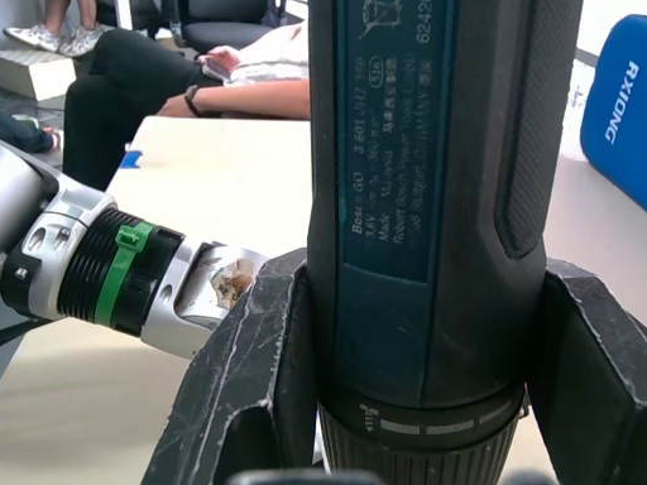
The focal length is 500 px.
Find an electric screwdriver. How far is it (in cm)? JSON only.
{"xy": [441, 54], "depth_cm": 5.7}
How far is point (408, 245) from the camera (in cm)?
6.3
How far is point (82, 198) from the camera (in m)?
0.23
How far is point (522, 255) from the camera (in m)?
0.07
